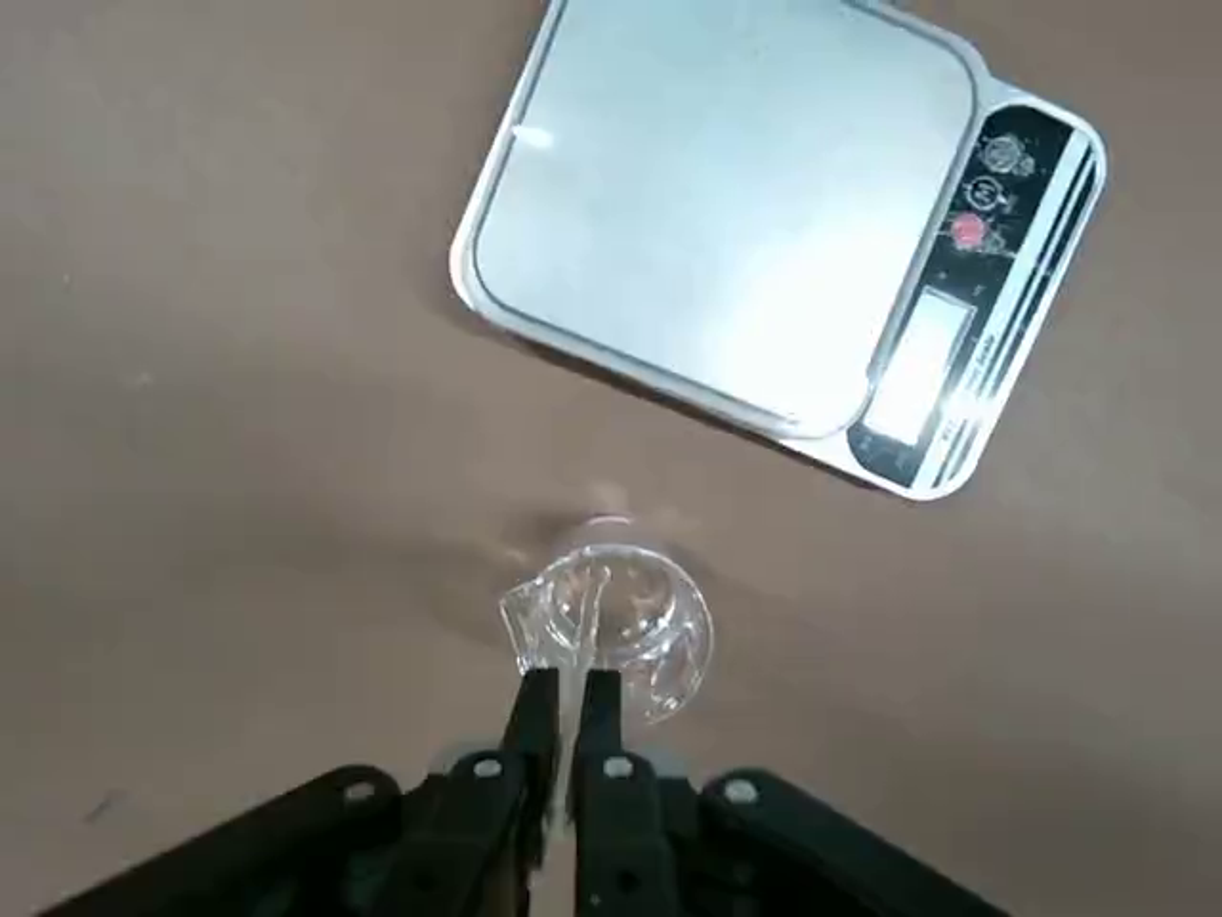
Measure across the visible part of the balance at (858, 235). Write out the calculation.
Actual size ≈ 20.1 cm
Opposite edges: (515, 90), (1044, 315)
Apparent size = √((1044 - 515)² + (315 - 90)²) = 575 px
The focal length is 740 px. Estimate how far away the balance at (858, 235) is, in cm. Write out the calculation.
Distance = focal length × actual size / apparent size = 740 × 20.1 / 575 = 25.9 cm
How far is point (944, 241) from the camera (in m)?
0.261
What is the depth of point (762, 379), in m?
0.251
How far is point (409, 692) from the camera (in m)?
0.295
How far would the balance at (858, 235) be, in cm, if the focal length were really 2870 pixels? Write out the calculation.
Distance = focal length × actual size / apparent size = 2870 × 20.1 / 575 = 100.3 cm
